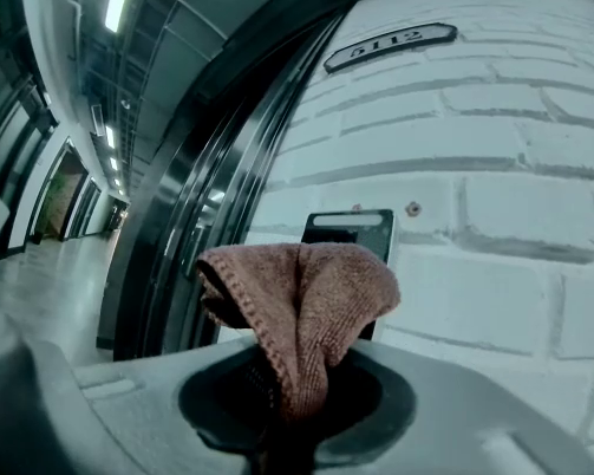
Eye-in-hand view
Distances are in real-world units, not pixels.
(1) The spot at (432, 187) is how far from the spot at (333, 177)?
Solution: 98 millimeters.
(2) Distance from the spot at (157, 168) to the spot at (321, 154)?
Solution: 2316 millimeters.
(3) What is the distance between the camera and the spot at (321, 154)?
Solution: 209 millimeters.
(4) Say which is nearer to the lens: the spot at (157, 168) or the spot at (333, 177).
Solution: The spot at (333, 177).
